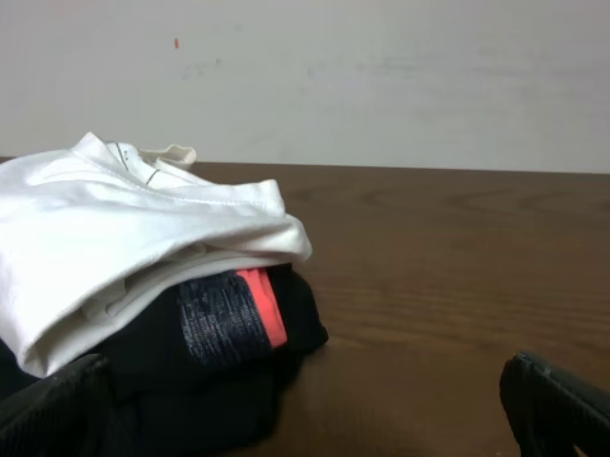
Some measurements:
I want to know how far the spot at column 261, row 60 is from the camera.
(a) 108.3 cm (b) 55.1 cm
b
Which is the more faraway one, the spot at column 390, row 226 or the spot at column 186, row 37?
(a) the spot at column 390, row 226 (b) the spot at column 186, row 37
b
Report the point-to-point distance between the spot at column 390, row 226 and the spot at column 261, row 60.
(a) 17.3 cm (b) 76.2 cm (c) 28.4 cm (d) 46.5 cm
c
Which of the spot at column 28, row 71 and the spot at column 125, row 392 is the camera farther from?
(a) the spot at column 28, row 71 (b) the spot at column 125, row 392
a
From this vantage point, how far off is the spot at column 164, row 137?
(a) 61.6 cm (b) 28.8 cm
a
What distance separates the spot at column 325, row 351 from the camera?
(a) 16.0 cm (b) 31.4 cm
b
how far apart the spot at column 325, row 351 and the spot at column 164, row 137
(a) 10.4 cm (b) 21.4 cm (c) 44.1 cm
c
